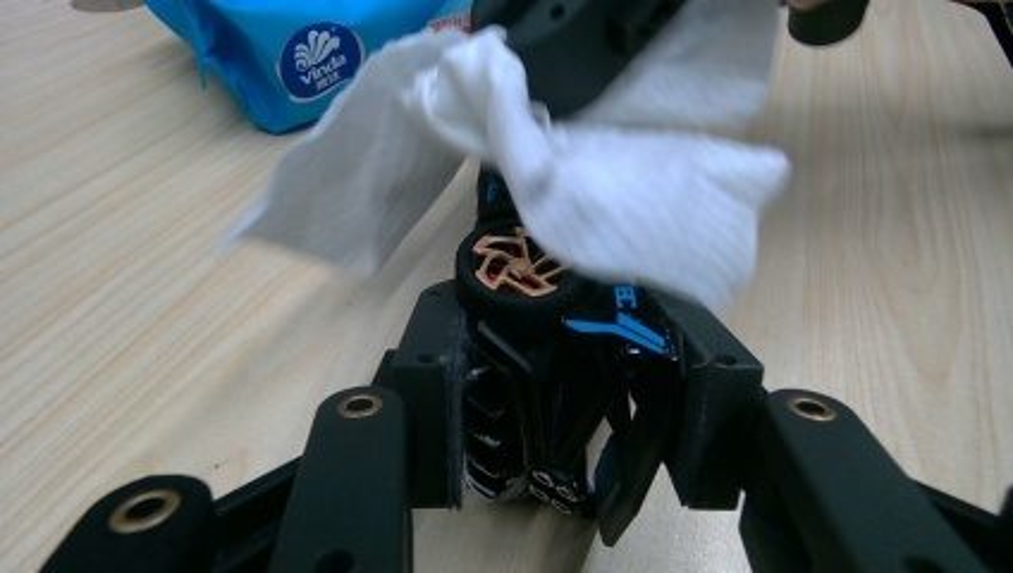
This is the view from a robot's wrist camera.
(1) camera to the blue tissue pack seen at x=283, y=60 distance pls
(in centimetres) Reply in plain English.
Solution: 20.0 cm from the camera.
